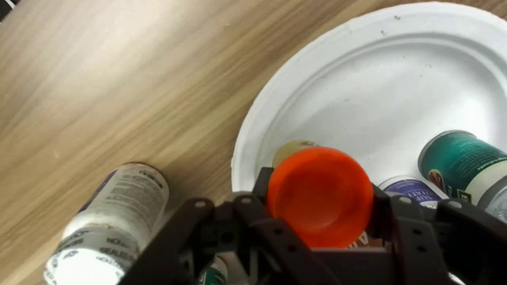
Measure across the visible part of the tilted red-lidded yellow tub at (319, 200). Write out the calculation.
Actual size ≈ 5.1 cm
Opposite edges: (268, 186), (372, 207)
Size in pixels = √((372 - 268)² + (207 - 186)²) = 106 px
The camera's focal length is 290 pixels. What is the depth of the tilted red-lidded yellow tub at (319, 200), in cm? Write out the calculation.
Distance = focal length · actual size / size in pixels = 290 · 5.1 / 106 = 14.0 cm
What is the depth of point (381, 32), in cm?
16.2
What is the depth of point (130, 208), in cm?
16.5
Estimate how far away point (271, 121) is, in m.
0.18
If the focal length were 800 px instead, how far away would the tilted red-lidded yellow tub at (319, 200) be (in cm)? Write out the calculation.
Distance = focal length · actual size / size in pixels = 800 · 5.1 / 106 = 38.5 cm
